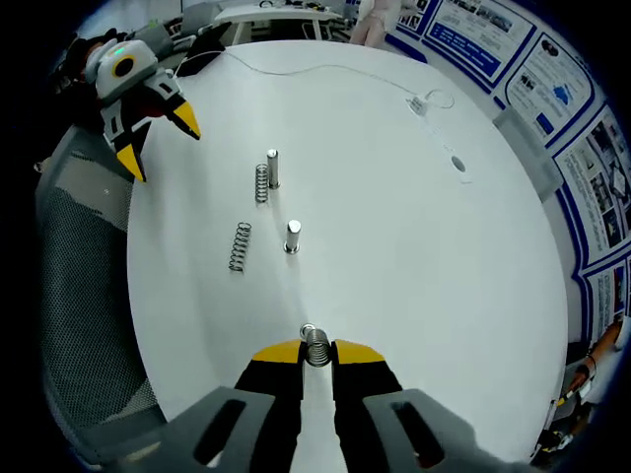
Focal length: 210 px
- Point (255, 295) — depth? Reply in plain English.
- Estimated at 0.206 meters.
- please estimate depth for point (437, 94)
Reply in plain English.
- It's about 0.478 meters away.
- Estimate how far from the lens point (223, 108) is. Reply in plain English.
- Roughly 0.292 meters.
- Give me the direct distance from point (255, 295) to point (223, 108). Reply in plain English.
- Approximately 0.331 meters.
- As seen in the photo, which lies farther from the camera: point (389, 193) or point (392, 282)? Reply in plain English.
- It's point (389, 193).
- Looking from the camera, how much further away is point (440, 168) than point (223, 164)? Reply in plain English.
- Close to 0.073 meters.
